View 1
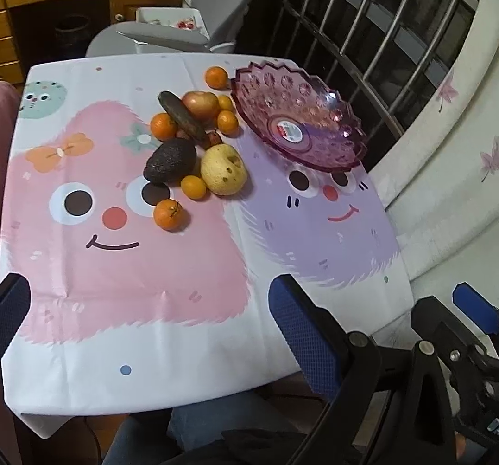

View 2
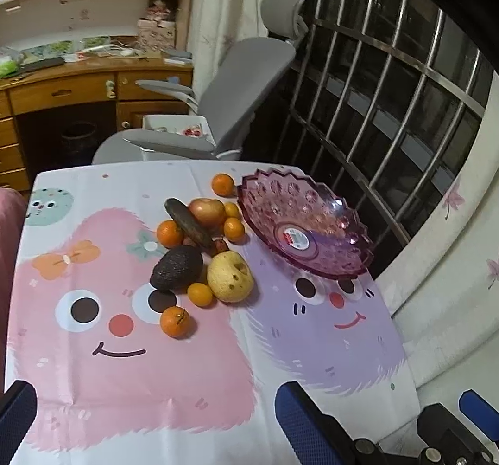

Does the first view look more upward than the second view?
No
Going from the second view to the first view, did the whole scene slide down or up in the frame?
Up
